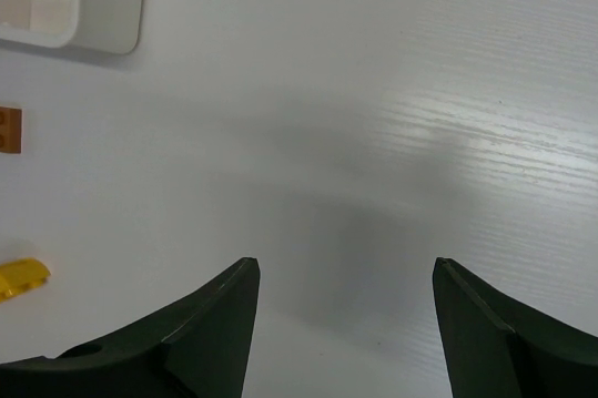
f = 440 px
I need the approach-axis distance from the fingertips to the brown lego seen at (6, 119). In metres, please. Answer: 0.161 metres
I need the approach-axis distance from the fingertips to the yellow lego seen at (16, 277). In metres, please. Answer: 0.075 metres
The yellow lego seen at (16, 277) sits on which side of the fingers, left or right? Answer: Left
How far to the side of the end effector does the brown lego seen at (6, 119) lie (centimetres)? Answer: Left 23.5 centimetres
